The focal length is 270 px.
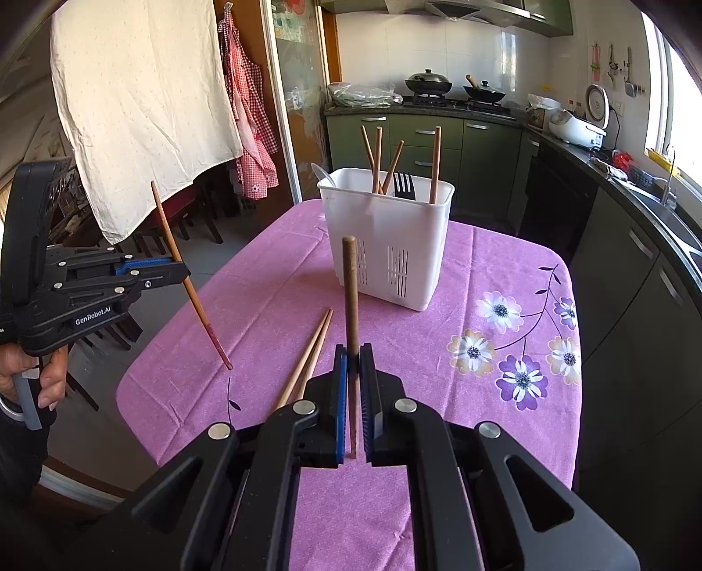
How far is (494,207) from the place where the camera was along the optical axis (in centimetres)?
168.2

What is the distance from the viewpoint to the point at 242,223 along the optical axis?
2.06m

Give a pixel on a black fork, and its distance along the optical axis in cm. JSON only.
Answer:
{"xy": [404, 185], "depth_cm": 29.2}

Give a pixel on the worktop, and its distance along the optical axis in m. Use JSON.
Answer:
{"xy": [468, 282], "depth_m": 0.376}

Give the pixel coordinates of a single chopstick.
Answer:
(350, 298)

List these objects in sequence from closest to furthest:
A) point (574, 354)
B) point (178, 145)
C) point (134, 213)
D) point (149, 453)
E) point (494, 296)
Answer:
point (149, 453) < point (574, 354) < point (494, 296) < point (134, 213) < point (178, 145)

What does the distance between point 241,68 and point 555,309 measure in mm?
1405

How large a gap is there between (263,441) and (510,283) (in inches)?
16.13

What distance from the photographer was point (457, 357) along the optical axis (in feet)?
0.95

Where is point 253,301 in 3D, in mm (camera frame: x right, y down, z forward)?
(-143, 17, 389)

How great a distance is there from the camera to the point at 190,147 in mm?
919

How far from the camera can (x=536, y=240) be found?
1214 mm

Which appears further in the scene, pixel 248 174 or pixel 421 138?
pixel 421 138

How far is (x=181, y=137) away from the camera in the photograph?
851mm

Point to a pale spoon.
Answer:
(323, 172)

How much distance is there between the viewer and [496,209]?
168.7 centimetres

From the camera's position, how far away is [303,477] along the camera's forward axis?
21.2 cm

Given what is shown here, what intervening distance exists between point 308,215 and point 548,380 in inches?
20.65

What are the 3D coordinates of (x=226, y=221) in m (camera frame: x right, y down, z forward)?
(-1.063, -0.593, 2.134)

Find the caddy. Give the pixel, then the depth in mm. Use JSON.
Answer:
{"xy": [386, 245], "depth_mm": 295}

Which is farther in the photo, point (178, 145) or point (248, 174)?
point (248, 174)

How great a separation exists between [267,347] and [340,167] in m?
1.68
